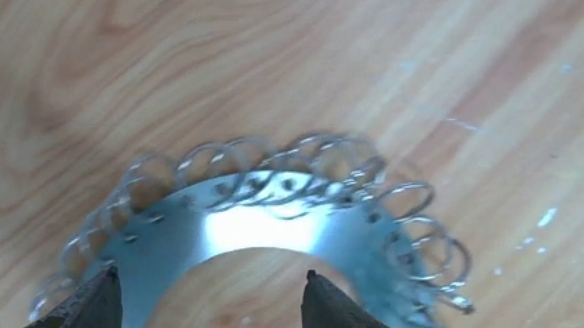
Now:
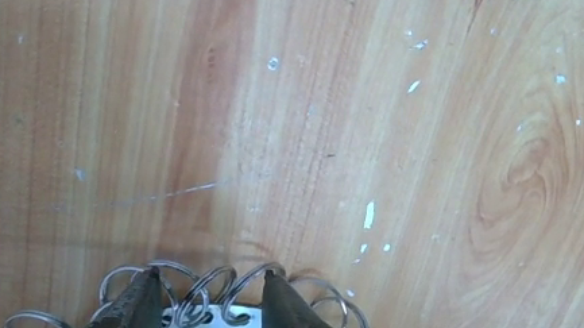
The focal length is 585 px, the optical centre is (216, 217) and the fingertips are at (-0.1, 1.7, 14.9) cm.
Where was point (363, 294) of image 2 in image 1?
[504, 277]
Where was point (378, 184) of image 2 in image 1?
[566, 198]
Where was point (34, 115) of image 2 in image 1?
[412, 4]
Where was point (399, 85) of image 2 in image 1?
out of view
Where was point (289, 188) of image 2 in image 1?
[514, 164]
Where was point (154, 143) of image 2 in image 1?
[463, 75]
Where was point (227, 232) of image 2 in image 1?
[458, 171]
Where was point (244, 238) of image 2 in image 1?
[464, 181]
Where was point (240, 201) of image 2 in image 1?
[482, 153]
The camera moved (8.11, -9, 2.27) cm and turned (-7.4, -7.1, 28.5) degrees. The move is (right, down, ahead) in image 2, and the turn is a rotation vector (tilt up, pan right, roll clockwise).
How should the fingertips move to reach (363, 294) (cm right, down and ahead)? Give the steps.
Same point in image 1: (504, 277)
Lens distortion: small
Without the rotation = (504, 277) rotated by (7.4, 7.1, -28.5) degrees = (575, 30)
Shift in y = 30 − 294 = -264 px
Pixels from centre = 30 − 217 = -187 px
Depth = (focal length × move down − pixels from centre × move ahead) / shift = (585 × (-9) − (-187) × 2.27) / (-264) = (-5265 − (-424.49)) / (-264) = -4840.51 / (-264) = 18.3 cm
Right of the camera = (x − centre x) × depth / focal length = (363 − 216) × 18.3 / 585 = 4.6 cm
Down from the camera = (y − centre y) × depth / focal length = (294 − 217) × 18.3 / 585 = 2.4 cm
Offset = (right, down, depth) − fingertips = (4.6, 2.4, 18.3) − (-0.1, 1.7, 14.9) = (4.7, 0.7, 3.4) cm
If I closed now, would that point be between the fingertips? no
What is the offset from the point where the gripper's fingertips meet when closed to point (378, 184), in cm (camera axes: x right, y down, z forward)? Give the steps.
Same point in image 1: (566, 198)
Lens distortion: small
Without the rotation = (566, 198) rotated by (7.4, 7.1, -28.5) degrees = (605, -85)
Shift in y = -85 − 184 = -269 px
Pixels from centre = -85 − 217 = -302 px
Depth = (focal length × move down − pixels from centre × move ahead) / shift = (585 × (-9) − (-302) × 2.27) / (-269) = (-5265 − (-685.54)) / (-269) = -4579.46 / (-269) = 17.0 cm
Right of the camera = (x − centre x) × depth / focal length = (378 − 216) × 17.0 / 585 = 4.7 cm
Down from the camera = (y − centre y) × depth / focal length = (184 − 217) × 17.0 / 585 = -1.0 cm
Offset = (right, down, depth) − fingertips = (4.7, -1.0, 17.0) − (-0.1, 1.7, 14.9) = (4.8, -2.7, 2.1) cm
If I closed now, would that point be between the fingertips? no
